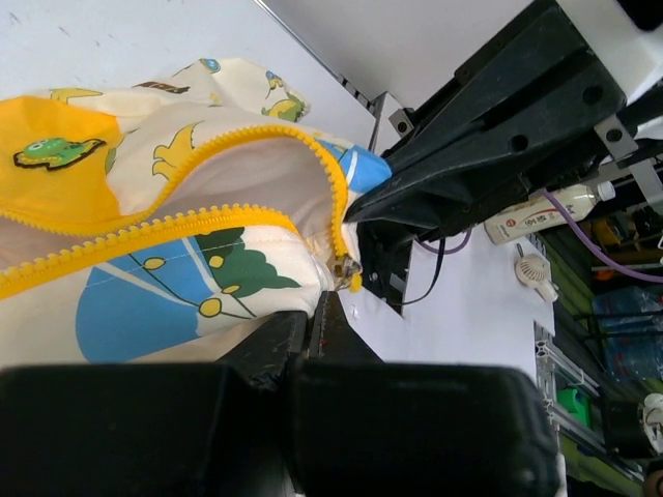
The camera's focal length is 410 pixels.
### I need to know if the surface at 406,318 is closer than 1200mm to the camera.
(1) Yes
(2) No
1

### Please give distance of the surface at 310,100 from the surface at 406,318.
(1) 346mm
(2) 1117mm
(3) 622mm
1

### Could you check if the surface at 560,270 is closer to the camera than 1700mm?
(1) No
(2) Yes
1

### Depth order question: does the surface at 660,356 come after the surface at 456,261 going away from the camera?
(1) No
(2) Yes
2

